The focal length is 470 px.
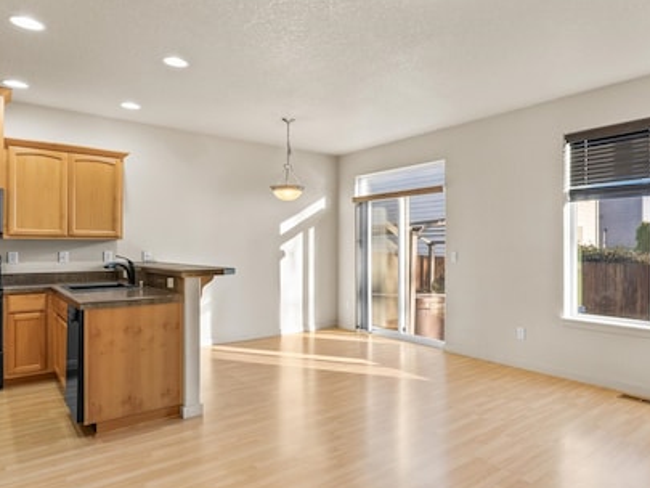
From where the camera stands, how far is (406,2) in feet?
9.21

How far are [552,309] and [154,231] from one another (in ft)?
15.0

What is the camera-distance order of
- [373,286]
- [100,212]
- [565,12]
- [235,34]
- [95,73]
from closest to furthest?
[565,12]
[235,34]
[95,73]
[100,212]
[373,286]

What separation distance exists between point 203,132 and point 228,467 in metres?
4.47

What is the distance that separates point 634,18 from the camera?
109 inches

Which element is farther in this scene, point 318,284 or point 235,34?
point 318,284

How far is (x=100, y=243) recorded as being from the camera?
5620 millimetres

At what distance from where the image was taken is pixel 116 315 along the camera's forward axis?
3535mm

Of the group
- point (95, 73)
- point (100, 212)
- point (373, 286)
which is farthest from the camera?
point (373, 286)

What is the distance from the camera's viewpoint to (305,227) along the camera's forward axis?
23.5 ft

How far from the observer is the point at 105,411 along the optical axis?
11.4ft

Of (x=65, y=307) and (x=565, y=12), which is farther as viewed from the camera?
(x=65, y=307)

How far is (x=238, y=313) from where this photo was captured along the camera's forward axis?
6526mm

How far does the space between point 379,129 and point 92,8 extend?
3.33 meters

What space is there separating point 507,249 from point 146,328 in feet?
11.4

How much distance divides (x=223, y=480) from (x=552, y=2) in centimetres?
333

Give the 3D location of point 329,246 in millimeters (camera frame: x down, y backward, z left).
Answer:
(43, -7391, -119)

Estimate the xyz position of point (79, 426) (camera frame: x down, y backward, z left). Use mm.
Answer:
(1280, -3565, 1678)

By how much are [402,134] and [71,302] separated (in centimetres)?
404

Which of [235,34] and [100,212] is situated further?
[100,212]

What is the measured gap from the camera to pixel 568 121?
4.26 metres

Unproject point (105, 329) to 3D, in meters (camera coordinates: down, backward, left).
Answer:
(0.59, -3.49, 1.47)

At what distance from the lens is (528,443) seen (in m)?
2.85
